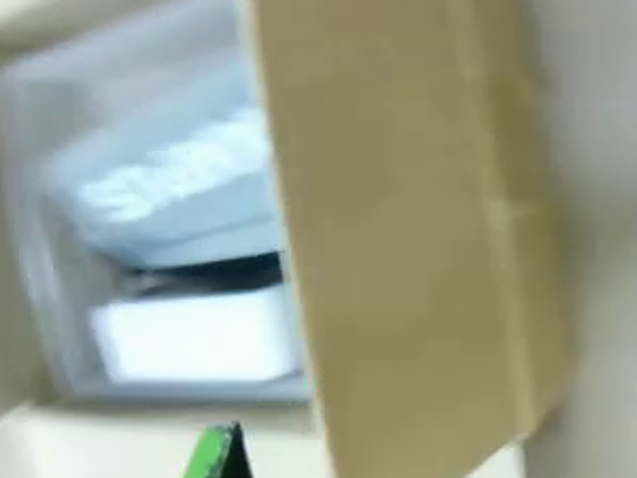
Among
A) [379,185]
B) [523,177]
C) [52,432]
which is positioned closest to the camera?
[379,185]

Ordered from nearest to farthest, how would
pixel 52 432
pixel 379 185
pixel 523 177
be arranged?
1. pixel 379 185
2. pixel 523 177
3. pixel 52 432

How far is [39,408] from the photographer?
0.485m

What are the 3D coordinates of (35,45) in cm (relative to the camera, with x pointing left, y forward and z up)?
(19.5, 49.1, 13.0)

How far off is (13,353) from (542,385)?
0.342 m

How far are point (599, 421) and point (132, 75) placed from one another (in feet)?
1.201

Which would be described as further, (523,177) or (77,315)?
(77,315)

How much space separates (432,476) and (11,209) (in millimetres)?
361

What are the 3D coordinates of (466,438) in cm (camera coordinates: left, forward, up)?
(-5.4, 27.6, -7.4)

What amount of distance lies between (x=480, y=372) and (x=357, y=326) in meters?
0.081

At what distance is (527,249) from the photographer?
1.112 ft

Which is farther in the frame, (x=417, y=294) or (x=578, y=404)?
(x=578, y=404)

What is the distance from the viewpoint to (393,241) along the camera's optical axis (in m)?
0.251

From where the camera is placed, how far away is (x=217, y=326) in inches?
15.98

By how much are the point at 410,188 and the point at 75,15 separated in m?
0.288

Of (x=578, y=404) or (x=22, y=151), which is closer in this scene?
(x=578, y=404)

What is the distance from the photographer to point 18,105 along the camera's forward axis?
50.6 cm

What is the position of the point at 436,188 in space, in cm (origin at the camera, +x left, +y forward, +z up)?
(-4.2, 27.5, 1.8)

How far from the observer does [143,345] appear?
0.446 meters

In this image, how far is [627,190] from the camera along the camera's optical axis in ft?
1.180

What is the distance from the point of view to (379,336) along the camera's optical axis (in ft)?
0.786

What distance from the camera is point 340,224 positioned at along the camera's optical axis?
23.0cm

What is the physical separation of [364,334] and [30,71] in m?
0.384
